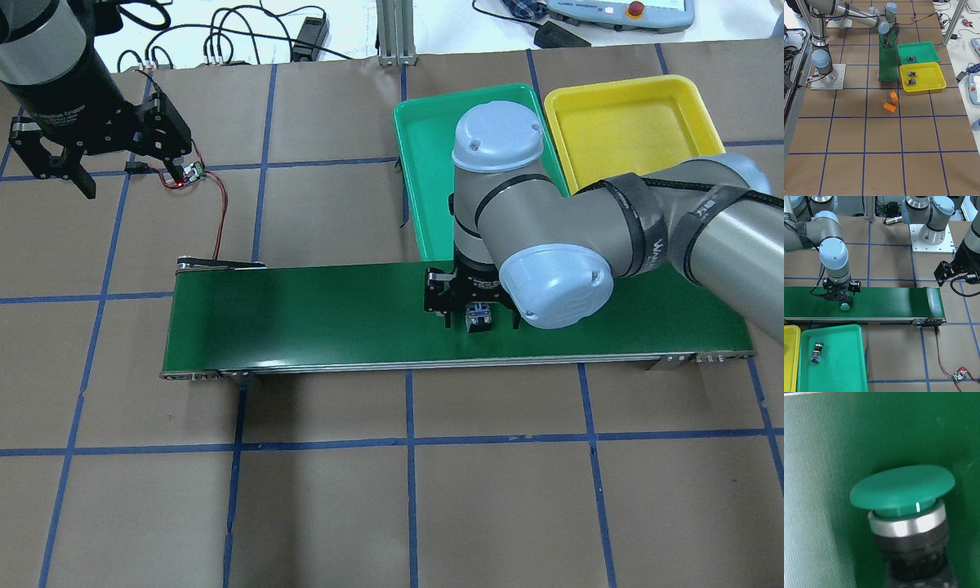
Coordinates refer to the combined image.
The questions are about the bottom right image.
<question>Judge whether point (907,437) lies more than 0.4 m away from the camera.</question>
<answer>no</answer>
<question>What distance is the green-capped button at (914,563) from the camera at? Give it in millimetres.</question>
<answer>~127 mm</answer>
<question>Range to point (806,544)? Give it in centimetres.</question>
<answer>~15.4 cm</answer>
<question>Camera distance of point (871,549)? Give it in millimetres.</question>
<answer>~154 mm</answer>
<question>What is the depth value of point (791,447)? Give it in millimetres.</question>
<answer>~146 mm</answer>
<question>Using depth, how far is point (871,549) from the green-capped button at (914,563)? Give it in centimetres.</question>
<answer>~3.2 cm</answer>
